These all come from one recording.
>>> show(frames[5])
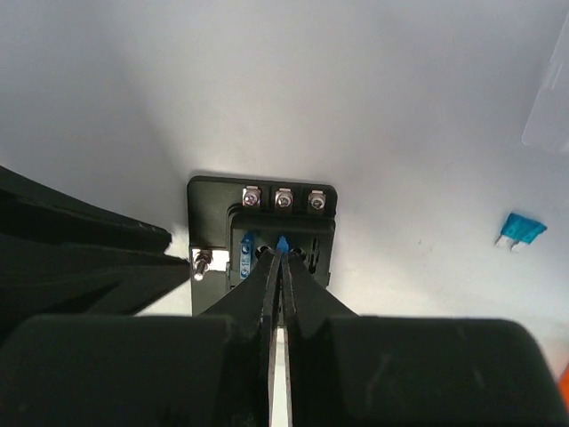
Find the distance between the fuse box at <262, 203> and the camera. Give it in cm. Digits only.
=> 16.6
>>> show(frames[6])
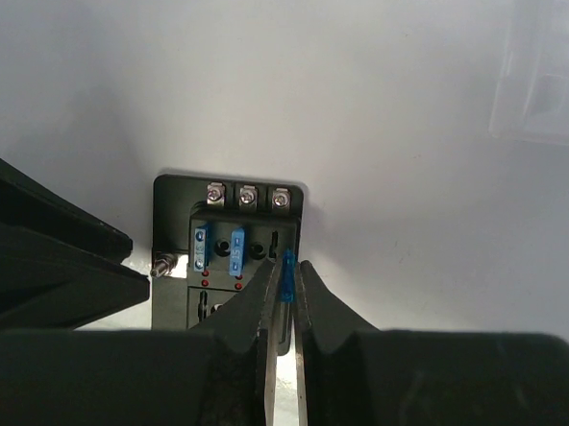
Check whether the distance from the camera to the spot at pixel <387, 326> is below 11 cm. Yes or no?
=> No
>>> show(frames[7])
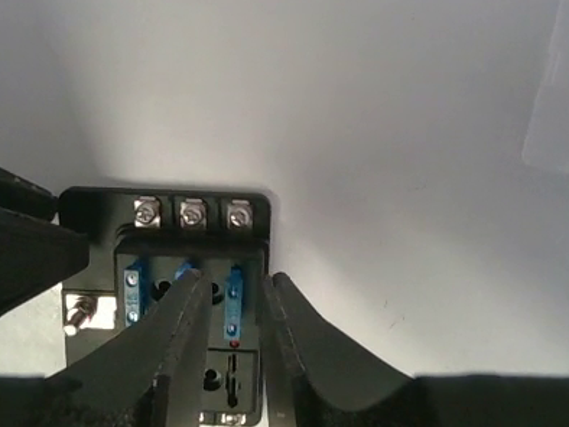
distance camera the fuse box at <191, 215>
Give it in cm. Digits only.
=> 18.6
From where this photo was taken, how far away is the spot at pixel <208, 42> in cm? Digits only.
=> 17.9
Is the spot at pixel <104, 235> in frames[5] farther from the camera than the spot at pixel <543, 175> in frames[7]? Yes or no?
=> No
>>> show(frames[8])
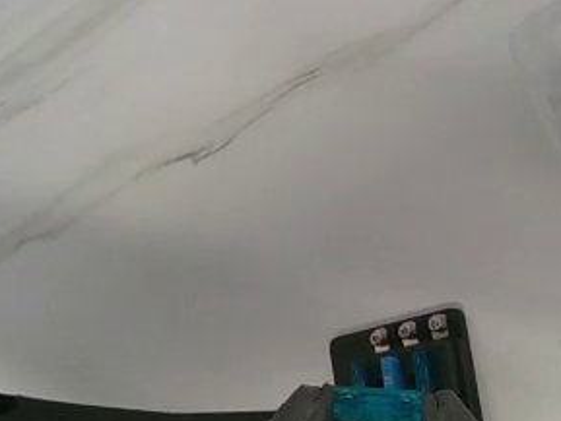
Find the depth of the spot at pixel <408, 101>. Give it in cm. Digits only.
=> 35.5
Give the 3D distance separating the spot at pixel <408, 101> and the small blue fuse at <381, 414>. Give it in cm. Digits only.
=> 23.8
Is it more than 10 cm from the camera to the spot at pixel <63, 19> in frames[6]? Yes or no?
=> Yes
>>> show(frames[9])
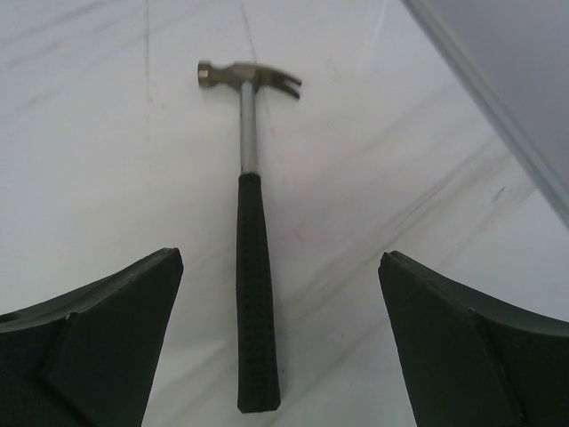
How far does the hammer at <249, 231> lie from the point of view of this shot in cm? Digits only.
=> 20.6
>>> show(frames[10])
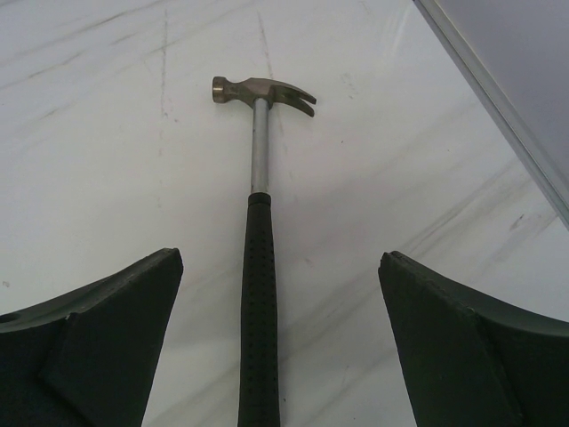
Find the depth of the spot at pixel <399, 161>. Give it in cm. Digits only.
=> 26.0
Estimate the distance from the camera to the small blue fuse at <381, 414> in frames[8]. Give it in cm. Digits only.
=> 13.8
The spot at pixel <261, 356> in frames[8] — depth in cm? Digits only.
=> 38.8
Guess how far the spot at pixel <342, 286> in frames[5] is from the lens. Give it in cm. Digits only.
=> 19.3
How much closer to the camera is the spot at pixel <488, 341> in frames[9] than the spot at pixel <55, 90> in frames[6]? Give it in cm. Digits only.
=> 10.9
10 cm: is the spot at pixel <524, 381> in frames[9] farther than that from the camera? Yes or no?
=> No
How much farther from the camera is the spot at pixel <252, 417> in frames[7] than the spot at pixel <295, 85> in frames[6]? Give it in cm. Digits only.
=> 3.0
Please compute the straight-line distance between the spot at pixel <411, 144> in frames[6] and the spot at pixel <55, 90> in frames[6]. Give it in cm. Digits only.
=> 16.8
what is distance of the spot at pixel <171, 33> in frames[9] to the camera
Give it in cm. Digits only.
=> 31.4
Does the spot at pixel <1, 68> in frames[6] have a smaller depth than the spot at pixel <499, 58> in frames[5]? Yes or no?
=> No
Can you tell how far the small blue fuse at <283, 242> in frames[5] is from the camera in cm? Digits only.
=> 15.4
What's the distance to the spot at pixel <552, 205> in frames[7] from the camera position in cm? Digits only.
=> 19.4
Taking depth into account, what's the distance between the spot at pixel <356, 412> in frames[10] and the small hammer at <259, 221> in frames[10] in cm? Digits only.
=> 11.6
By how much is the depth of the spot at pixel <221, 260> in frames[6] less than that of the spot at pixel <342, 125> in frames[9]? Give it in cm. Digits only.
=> 10.5
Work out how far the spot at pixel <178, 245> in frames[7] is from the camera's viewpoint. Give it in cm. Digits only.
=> 18.2
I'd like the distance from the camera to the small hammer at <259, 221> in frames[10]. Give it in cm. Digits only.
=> 21.5
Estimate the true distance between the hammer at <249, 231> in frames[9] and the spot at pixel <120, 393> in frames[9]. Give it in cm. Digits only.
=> 12.0
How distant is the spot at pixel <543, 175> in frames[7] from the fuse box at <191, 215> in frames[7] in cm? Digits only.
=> 11.7
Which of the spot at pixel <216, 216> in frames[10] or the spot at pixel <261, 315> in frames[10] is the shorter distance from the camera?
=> spot at pixel <261, 315> in frames[10]
